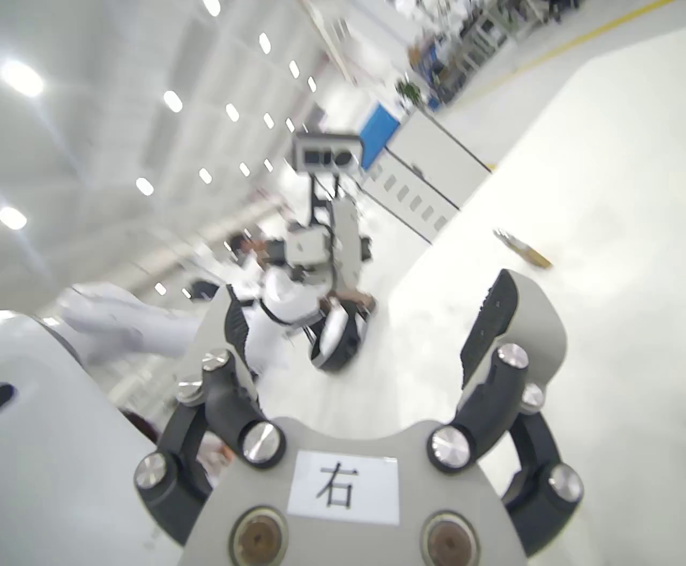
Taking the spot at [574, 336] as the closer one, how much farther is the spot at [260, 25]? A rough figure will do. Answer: About 400 cm
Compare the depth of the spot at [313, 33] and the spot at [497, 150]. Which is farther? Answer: The spot at [313, 33]
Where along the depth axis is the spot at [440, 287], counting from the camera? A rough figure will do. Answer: About 45 cm
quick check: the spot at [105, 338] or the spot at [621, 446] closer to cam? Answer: The spot at [621, 446]
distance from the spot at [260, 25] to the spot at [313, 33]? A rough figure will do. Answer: About 168 cm
